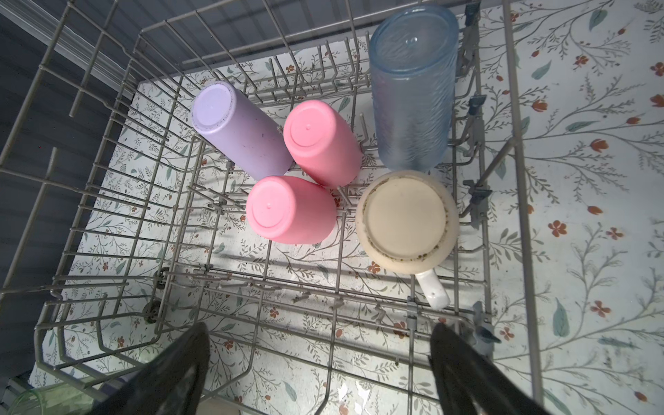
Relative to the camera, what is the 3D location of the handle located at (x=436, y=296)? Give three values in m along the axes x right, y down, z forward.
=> (0.102, 0.077, 0.203)
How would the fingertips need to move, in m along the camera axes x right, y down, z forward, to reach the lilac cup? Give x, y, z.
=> (-0.089, -0.127, 0.165)
